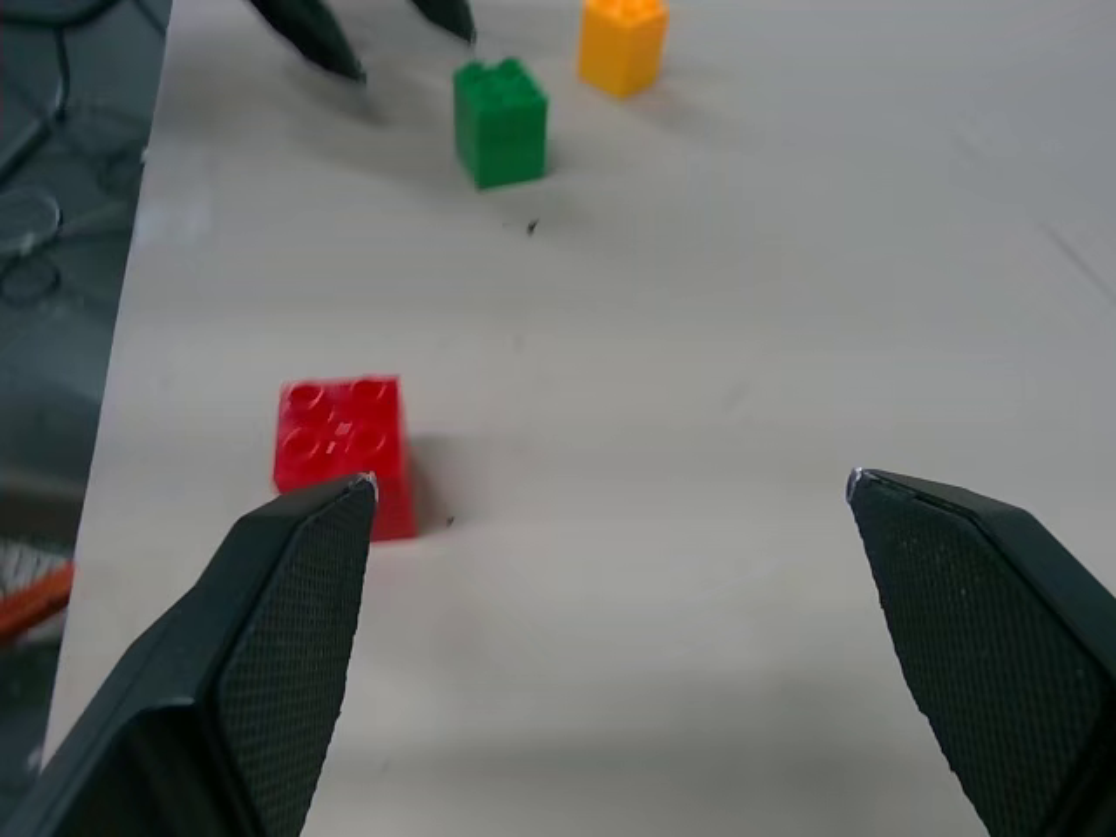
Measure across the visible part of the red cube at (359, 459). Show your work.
Real size ~ 3.1 cm
Opposite edges: (275, 468), (407, 455)
Apparent size = sqrt((407 - 275)**2 + (468 - 455)**2) = 133 px
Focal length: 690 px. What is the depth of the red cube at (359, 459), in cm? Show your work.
Distance = focal length * real size / apparent size = 690 * 3.1 / 133 = 16.1 cm
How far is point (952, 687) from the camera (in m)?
0.076
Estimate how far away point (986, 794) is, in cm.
7.1
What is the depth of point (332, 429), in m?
0.170
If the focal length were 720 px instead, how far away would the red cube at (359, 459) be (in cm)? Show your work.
Distance = focal length * real size / apparent size = 720 * 3.1 / 133 = 16.8 cm
